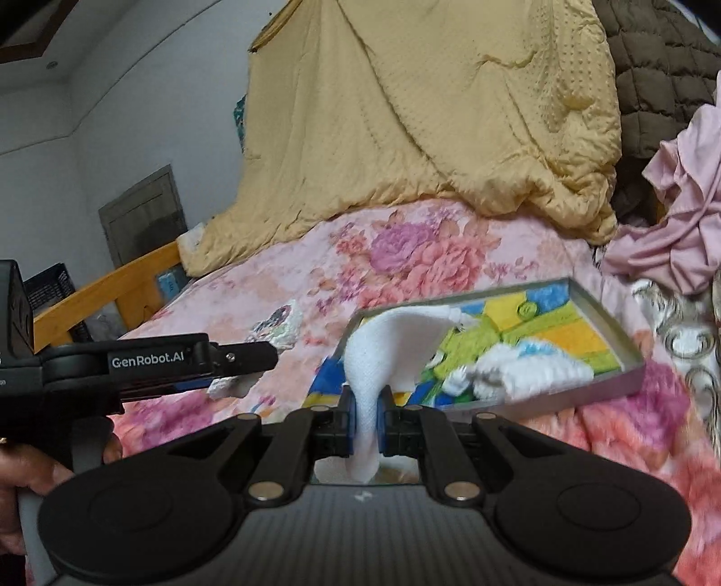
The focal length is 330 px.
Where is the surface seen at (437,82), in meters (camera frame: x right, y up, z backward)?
(0.201, 0.635, -0.749)

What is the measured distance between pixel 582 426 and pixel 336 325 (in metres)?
0.40

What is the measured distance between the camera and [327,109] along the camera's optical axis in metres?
0.81

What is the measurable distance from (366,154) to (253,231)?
0.36 metres

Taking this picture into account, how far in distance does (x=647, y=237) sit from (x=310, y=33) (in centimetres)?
118.0

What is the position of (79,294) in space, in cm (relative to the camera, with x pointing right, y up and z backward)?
(-56.6, 3.6, -48.1)

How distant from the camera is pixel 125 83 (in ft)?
3.95

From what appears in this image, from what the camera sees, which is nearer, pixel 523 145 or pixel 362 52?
pixel 523 145

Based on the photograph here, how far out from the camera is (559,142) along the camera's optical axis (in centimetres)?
54.9

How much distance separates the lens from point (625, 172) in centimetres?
48.2

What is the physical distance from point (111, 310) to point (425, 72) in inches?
91.25

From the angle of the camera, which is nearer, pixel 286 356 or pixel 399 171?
pixel 286 356

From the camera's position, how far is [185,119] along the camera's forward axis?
1.24 metres

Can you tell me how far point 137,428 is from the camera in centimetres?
31.1

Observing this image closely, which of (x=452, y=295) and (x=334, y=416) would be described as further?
(x=452, y=295)

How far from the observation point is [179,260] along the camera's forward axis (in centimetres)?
75.5

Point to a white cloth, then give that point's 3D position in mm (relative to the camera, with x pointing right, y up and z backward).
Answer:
(383, 343), at (8, -13, -136)

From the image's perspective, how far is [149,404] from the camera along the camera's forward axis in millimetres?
360
